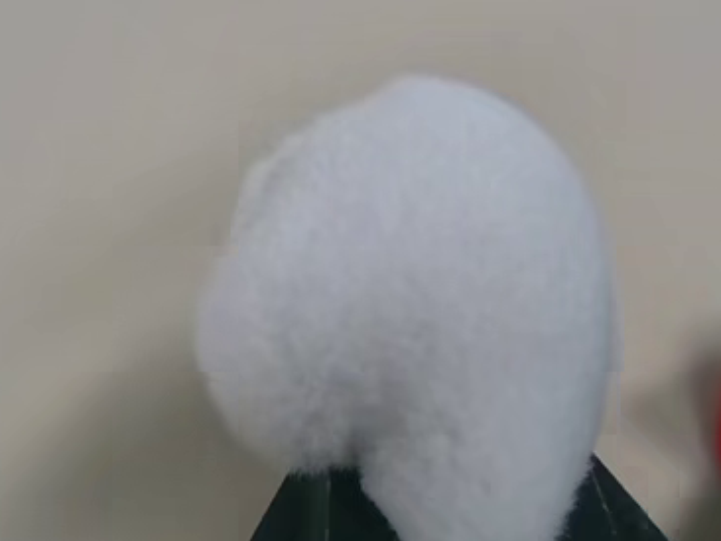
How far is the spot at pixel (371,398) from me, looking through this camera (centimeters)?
6.7

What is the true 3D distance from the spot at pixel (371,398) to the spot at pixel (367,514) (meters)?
0.010

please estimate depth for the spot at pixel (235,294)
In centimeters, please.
7.4

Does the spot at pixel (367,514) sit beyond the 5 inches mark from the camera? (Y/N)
N

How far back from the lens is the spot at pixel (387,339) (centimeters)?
6.6

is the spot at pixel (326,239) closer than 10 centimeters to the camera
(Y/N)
Y

